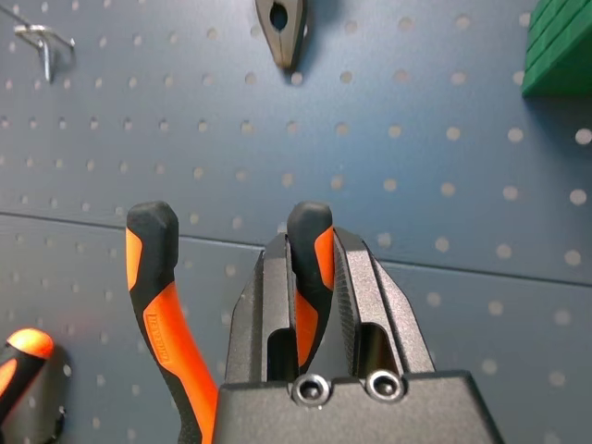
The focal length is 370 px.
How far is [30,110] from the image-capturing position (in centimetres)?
23.1

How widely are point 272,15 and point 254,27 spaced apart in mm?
20

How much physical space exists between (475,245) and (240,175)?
0.116 m

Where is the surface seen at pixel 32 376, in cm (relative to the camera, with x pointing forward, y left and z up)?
(20.1, 14.4, -8.6)

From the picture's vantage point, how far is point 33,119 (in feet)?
0.763

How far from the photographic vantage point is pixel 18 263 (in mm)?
231

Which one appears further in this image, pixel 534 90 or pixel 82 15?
pixel 82 15

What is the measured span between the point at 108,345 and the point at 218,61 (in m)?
0.172

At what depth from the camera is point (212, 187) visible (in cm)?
19.4

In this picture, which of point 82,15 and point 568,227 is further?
point 82,15

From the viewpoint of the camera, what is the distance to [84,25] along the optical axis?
0.221m

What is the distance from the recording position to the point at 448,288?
0.159m

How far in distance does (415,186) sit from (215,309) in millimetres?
118

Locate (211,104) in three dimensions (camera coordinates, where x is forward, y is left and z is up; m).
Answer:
(0.195, 0.043, 0.063)

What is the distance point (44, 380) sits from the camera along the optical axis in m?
0.223

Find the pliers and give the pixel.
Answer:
(163,305)

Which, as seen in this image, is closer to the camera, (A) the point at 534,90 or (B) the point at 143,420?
(A) the point at 534,90

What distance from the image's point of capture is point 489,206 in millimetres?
155
